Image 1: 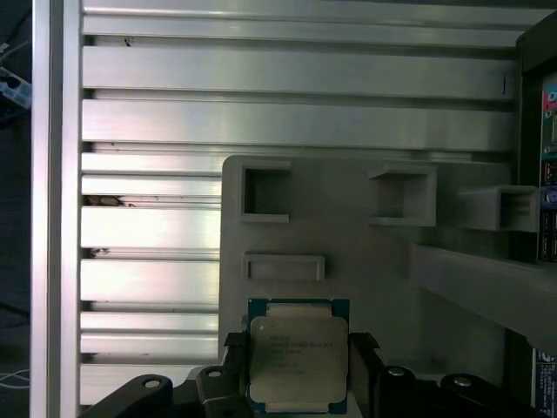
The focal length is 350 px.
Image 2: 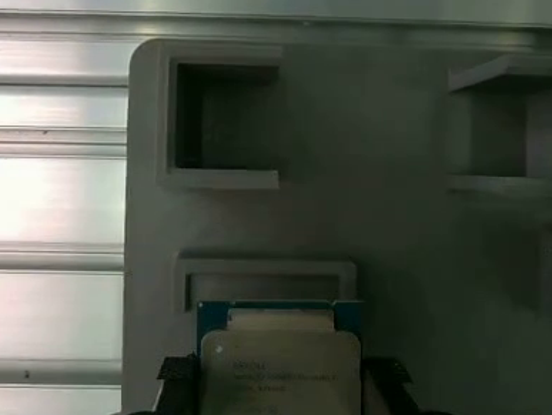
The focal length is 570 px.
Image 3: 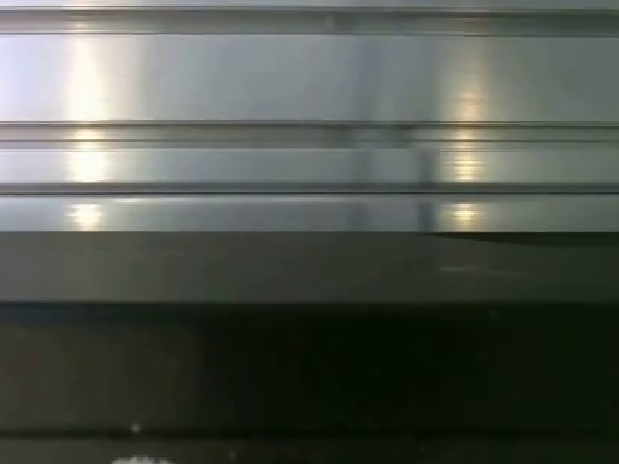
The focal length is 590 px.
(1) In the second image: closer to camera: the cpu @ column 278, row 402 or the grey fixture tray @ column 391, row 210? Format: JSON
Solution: {"result": "cpu"}
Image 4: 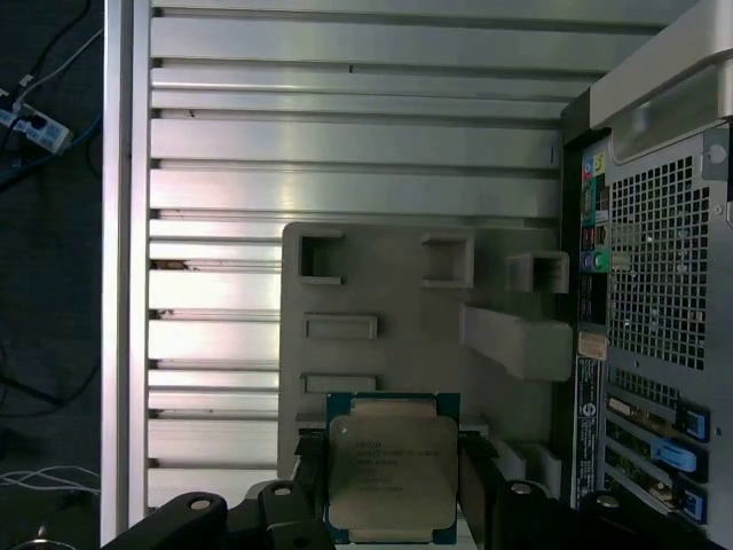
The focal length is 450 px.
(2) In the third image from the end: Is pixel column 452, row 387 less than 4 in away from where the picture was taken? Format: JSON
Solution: {"result": false}
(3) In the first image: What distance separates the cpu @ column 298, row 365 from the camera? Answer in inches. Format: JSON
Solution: {"result_in": 5.6}
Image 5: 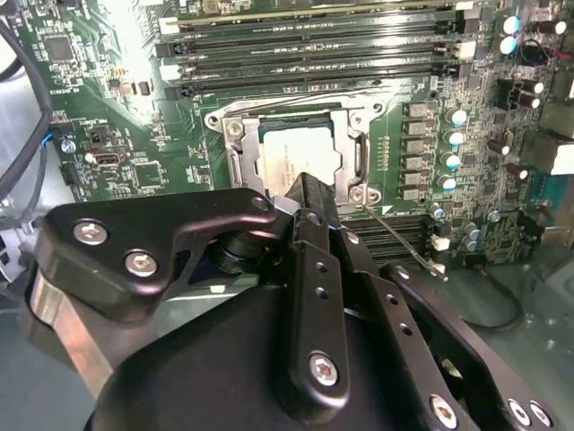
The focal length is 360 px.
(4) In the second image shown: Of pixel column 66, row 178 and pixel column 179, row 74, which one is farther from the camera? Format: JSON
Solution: {"result": "pixel column 66, row 178"}
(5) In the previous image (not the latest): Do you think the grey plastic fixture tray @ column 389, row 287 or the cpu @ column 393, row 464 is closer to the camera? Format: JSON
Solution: {"result": "cpu"}
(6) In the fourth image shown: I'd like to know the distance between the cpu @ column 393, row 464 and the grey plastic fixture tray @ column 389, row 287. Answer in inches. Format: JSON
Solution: {"result_in": 8.6}
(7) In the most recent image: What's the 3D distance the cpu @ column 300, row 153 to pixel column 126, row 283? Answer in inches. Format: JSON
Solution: {"result_in": 6.2}
